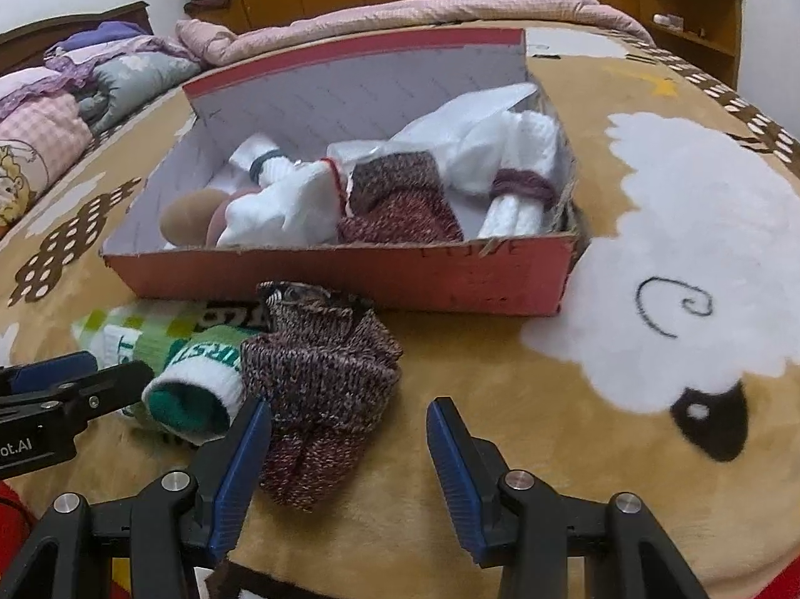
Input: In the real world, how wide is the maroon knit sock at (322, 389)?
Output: Close to 0.054 metres.
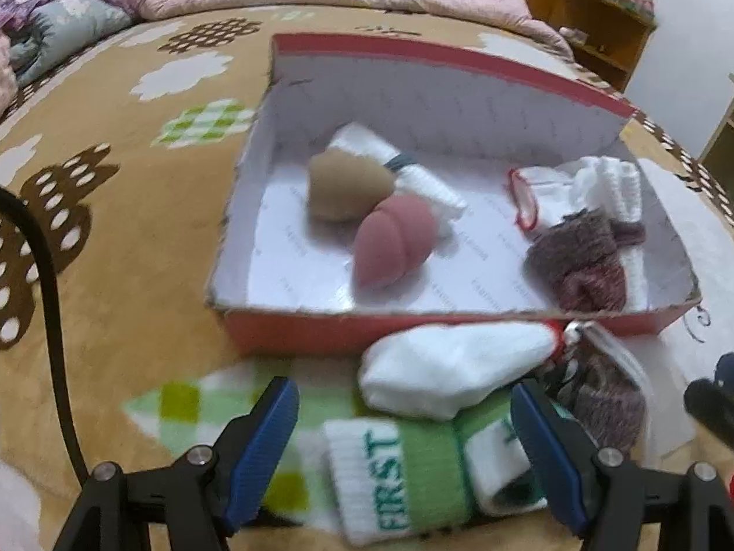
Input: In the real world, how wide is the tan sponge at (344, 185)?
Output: Close to 0.047 metres.
